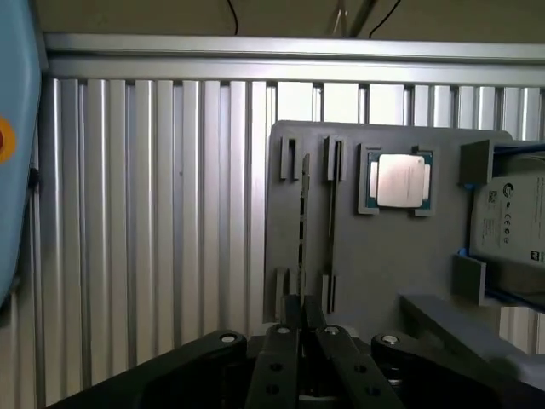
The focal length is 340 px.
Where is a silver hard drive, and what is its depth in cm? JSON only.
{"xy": [511, 221], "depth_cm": 23.5}
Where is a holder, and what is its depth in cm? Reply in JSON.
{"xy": [383, 265], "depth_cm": 28.5}
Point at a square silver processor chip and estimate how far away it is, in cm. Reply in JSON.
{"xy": [400, 181], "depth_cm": 27.0}
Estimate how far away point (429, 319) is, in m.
0.236
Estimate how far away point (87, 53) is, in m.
0.281
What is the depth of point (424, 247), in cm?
28.5
